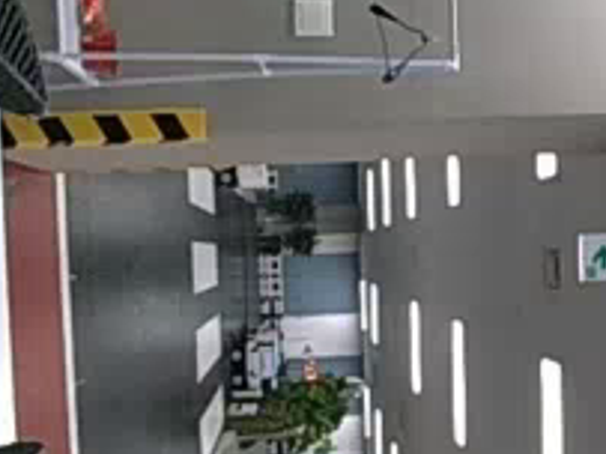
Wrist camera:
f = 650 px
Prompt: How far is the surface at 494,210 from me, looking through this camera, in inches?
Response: 211 inches.

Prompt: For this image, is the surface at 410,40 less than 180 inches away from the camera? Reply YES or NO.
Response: YES.

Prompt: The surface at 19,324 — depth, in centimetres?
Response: 260 centimetres.

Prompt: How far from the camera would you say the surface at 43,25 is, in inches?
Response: 83 inches.

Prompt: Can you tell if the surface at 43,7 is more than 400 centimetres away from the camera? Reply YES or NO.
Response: NO.

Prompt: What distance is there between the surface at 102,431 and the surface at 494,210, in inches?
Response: 138 inches.

